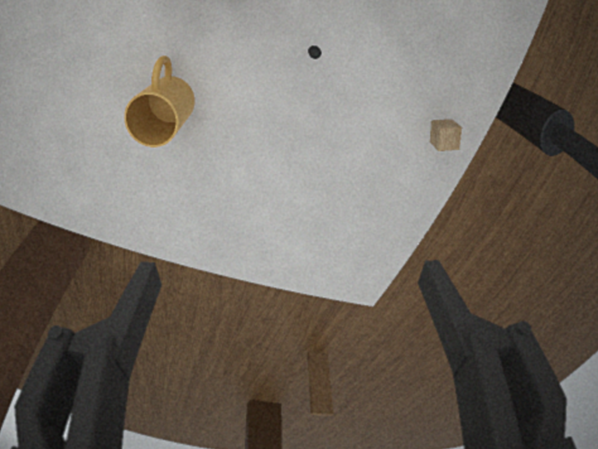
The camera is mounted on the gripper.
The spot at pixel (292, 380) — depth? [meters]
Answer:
2.172 m
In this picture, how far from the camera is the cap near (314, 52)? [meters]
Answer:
0.379 m
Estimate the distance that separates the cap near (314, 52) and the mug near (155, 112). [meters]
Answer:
0.236 m
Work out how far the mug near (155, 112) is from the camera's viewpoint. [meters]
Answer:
0.428 m
